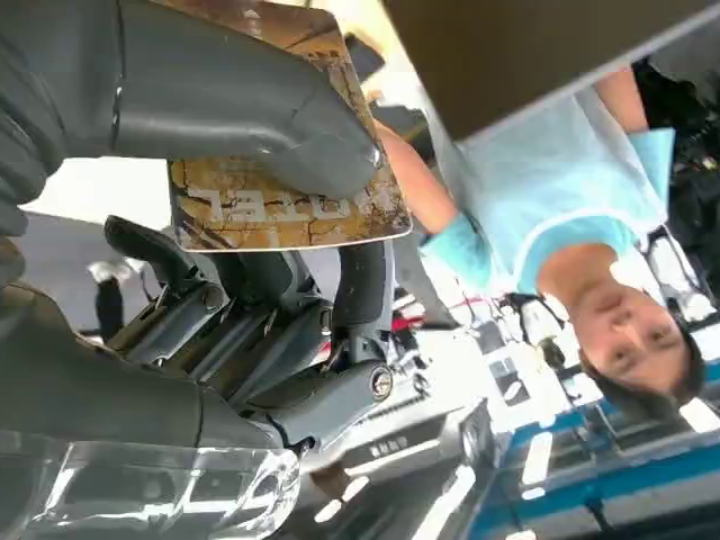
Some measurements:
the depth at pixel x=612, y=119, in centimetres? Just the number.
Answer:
80.5
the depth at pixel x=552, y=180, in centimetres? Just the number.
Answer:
80.5
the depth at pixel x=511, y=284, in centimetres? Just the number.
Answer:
88.8
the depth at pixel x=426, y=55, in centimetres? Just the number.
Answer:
24.3
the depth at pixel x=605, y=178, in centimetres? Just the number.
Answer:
79.1
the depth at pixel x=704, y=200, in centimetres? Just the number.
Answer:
172.7
